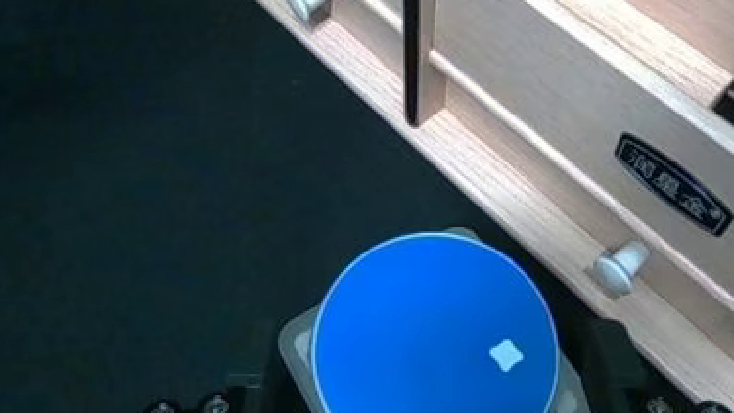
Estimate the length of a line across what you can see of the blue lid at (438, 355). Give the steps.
Actual span ≈ 5.3 cm
Edges: (312, 355), (558, 355)
Span in the image = 558 - 312 = 246 px
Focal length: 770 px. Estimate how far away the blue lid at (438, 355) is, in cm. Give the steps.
Distance = focal length · actual span / span in the image = 770 · 5.3 / 246 = 16.6 cm
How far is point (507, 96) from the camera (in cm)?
21.0
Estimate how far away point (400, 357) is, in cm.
16.7
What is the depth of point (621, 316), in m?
0.221
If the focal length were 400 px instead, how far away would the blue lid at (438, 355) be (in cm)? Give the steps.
Distance = focal length · actual span / span in the image = 400 · 5.3 / 246 = 8.6 cm
